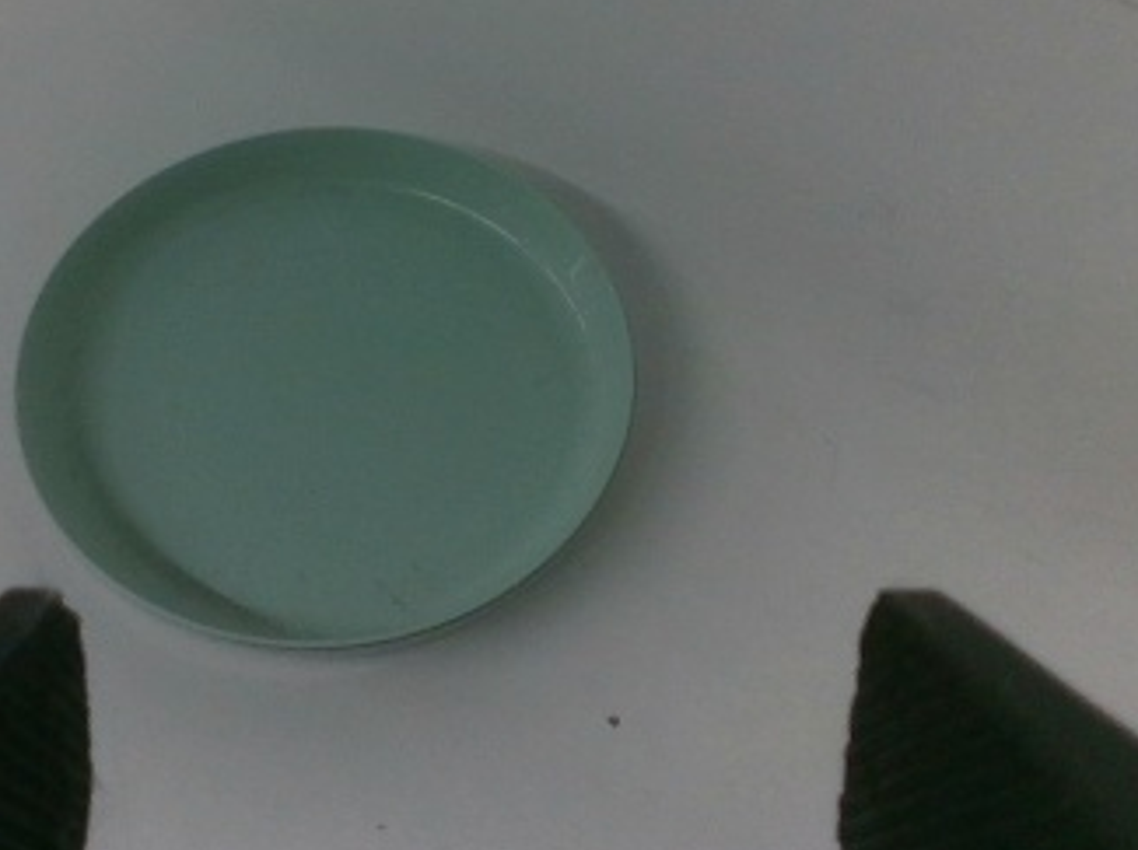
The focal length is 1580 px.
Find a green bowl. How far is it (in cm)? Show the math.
Position in the image: (323, 376)
Endpoints: (19, 388), (632, 388)
Size in pixels = 632 - 19 = 613 px
Real size ≈ 18.5 cm
Distance = focal length × real size / size in pixels = 1580 × 18.5 / 613 = 47.7 cm
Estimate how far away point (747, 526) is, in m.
0.457
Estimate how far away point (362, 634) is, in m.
0.427
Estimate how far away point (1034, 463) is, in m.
0.464
